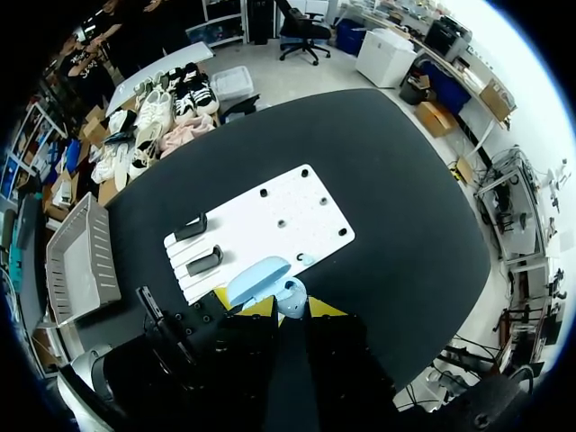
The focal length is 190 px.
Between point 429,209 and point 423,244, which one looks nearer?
point 423,244

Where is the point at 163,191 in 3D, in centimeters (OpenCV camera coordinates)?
(-26.0, -7.1, 31.6)

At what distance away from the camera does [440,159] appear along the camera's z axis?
1.274 feet

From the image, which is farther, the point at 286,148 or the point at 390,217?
the point at 286,148

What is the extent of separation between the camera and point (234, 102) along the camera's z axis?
45.19 inches

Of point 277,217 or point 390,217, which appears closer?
point 277,217

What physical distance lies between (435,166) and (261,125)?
1.466 feet

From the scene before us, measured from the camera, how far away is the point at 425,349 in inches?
10.43

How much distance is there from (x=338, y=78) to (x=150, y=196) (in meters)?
2.139

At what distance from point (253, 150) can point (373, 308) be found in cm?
36.7

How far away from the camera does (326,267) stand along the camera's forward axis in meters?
0.299

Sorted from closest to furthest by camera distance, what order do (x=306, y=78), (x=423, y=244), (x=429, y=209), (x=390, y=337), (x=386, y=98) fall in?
1. (x=390, y=337)
2. (x=423, y=244)
3. (x=429, y=209)
4. (x=386, y=98)
5. (x=306, y=78)

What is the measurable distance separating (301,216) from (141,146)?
664 mm

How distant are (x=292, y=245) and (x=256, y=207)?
85mm

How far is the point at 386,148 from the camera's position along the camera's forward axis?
0.374 m

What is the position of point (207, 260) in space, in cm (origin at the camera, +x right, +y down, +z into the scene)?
(-12.4, 5.1, 25.7)

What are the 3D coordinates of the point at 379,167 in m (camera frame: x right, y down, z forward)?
(0.184, -0.123, 0.357)

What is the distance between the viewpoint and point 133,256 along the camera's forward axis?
27.9 cm

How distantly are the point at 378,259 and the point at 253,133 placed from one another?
349 millimetres

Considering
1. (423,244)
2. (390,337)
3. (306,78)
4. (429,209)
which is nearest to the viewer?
(390,337)

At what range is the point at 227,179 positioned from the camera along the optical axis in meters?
0.328

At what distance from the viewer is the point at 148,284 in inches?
10.55

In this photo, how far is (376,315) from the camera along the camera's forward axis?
283 millimetres
